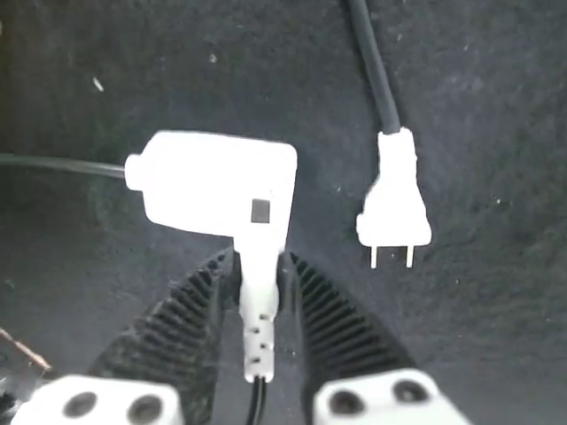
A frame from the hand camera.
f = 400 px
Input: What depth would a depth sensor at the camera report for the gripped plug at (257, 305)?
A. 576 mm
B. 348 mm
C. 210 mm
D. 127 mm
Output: D. 127 mm
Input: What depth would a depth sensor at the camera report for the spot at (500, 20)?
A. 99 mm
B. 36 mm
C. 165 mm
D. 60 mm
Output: A. 99 mm
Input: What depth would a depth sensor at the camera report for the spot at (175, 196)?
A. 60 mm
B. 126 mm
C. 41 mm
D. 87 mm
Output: B. 126 mm
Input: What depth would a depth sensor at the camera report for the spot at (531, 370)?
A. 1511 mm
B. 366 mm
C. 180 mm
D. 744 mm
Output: C. 180 mm
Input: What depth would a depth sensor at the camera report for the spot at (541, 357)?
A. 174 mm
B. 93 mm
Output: A. 174 mm
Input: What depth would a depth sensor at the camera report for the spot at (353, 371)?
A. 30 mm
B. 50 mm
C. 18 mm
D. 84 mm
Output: D. 84 mm
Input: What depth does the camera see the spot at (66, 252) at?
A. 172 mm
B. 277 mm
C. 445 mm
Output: A. 172 mm
